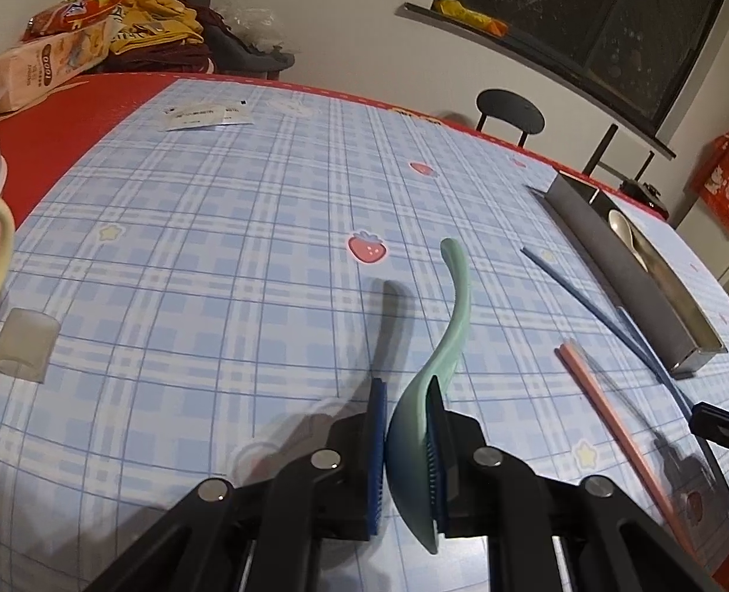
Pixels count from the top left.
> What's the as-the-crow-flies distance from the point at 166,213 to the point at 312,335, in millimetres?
Looks like 127mm.
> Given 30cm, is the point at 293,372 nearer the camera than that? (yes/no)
yes
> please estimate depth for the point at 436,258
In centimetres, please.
23.8cm.
